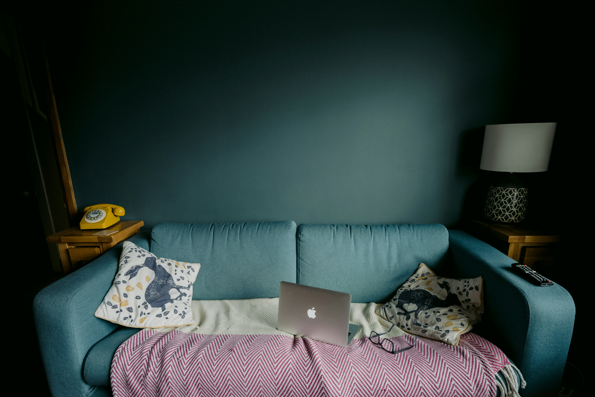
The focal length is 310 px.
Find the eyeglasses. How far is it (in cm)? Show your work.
Location: (387, 342)
Edge pixels: (367, 337), (410, 348)
Apparent size = √((410 - 367)² + (348 - 337)²) = 44 px
Physical size ≈ 16.9 cm
Distance = focal length × physical size / apparent size = 310 × 16.9 / 44 = 119.1 cm
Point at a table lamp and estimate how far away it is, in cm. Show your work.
Location: (510, 161)
Edge pixels: (496, 222), (528, 122)
Apparent size = √((528 - 496)² + (222 - 122)²) = 105 px
Physical size ≈ 48.8 cm
Distance = focal length × physical size / apparent size = 310 × 48.8 / 105 = 144.1 cm
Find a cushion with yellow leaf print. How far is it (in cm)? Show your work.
Location: (435, 306)
Edge pixels: (376, 312), (482, 303)
Apparent size = √((482 - 376)² + (312 - 303)²) = 106 px
Physical size ≈ 44.3 cm
Distance = focal length × physical size / apparent size = 310 × 44.3 / 106 = 129.6 cm
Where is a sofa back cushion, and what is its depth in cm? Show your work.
Location: (366, 257)
Edge pixels: (298, 262), (446, 250)
Apparent size = √((446 - 298)² + (262 - 250)²) = 148 px
Physical size ≈ 72.5 cm
Distance = focal length × physical size / apparent size = 310 × 72.5 / 148 = 151.9 cm
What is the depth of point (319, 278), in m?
1.527
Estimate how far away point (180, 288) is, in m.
1.400
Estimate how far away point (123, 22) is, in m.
1.600
